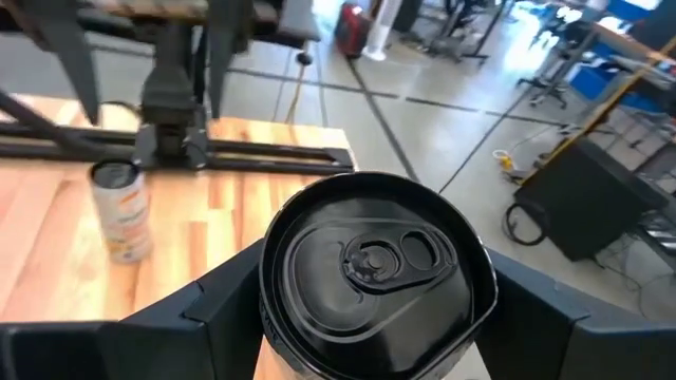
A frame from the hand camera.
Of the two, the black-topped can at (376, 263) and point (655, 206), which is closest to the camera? The black-topped can at (376, 263).
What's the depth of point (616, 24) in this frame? 3.056 metres.
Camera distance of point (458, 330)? 0.081 metres.
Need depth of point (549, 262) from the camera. 2.096 metres.
